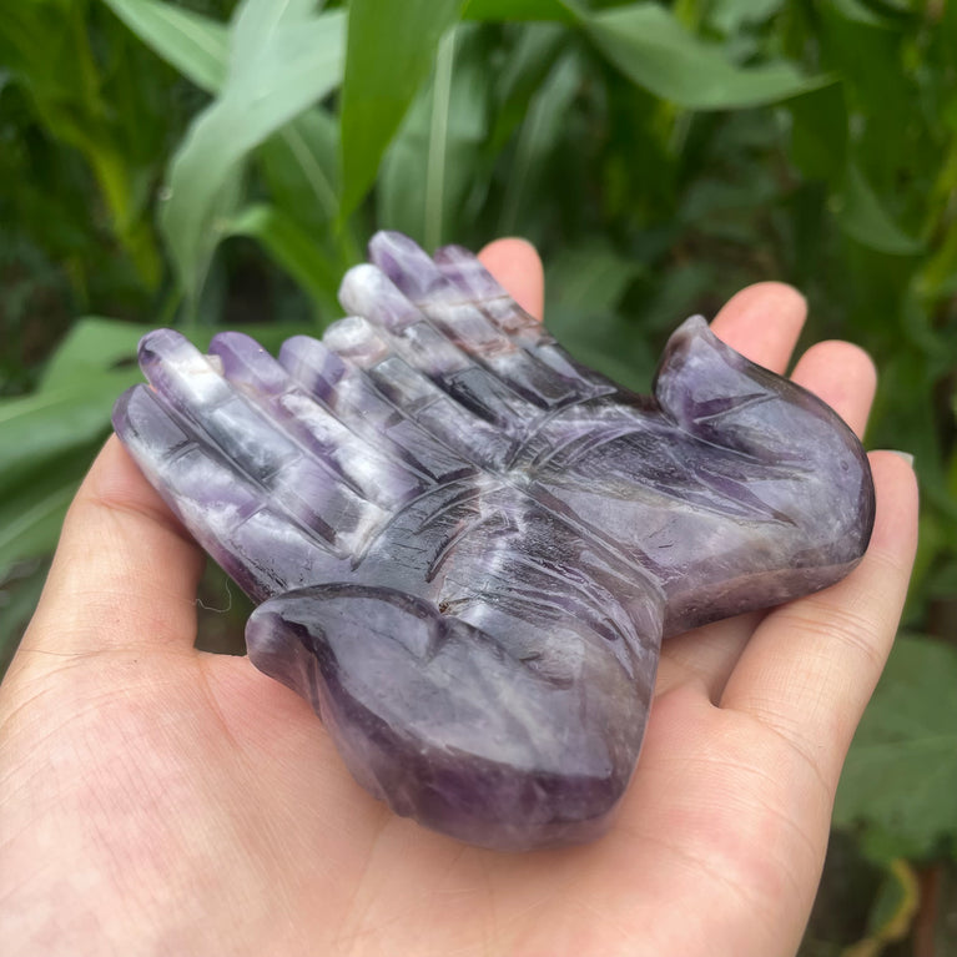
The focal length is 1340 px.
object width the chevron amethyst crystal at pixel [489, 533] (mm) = 93
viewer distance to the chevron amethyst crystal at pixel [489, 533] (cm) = 17
